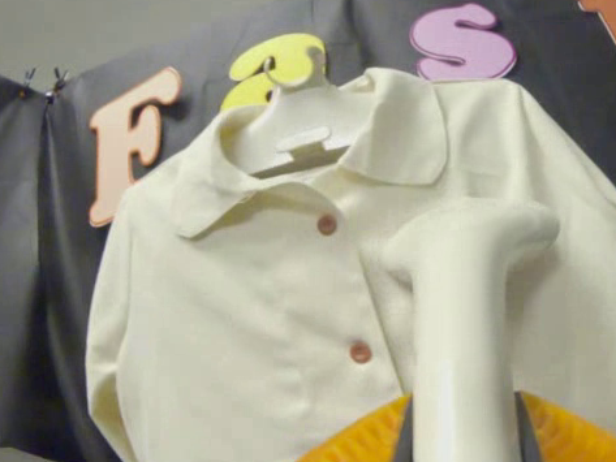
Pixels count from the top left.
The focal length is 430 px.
the garment steamer at (468,357) distance from the cream shirt at (240,318)	8 inches
the cream shirt at (240,318) z-depth	12 inches
pixel (375,423) depth (from camera)	5 inches
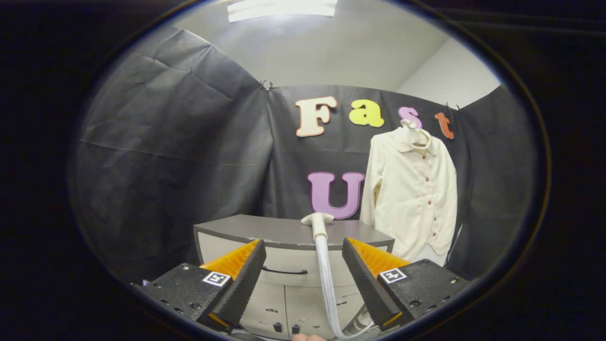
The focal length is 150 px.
pixel (226,131) distance from the grey cabinet at (265,229)	21 inches
the grey cabinet at (265,229) z-depth	16 inches
pixel (200,111) depth (from camera)	18 inches
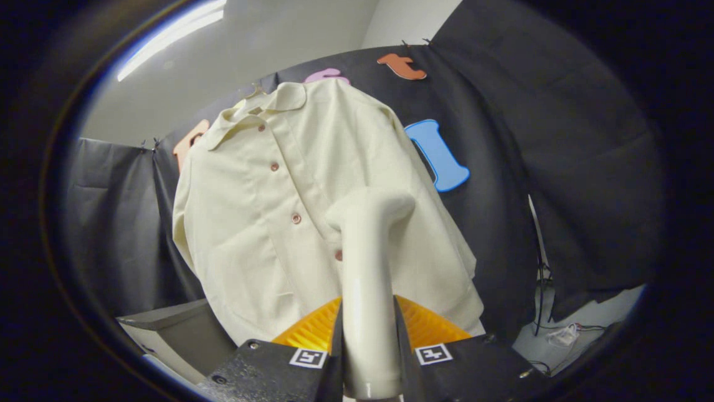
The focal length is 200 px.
the shirt at (280,210) distance from the steamer at (367,272)	7 inches
the steamer at (367,272) z-depth	5 inches
pixel (220,325) depth (from camera)	9 inches
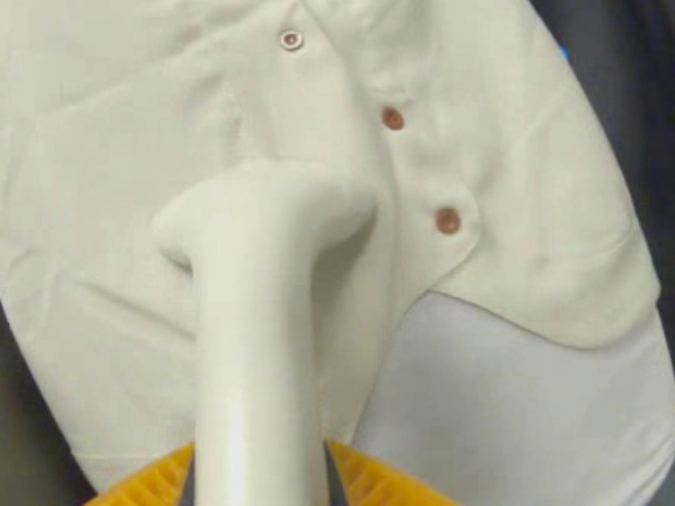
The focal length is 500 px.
pixel (186,179) distance from the cream button-up shirt at (197,63)	3 inches
the cream button-up shirt at (197,63) z-depth	11 inches
the garment steamer at (259,340) depth (from camera)	6 inches
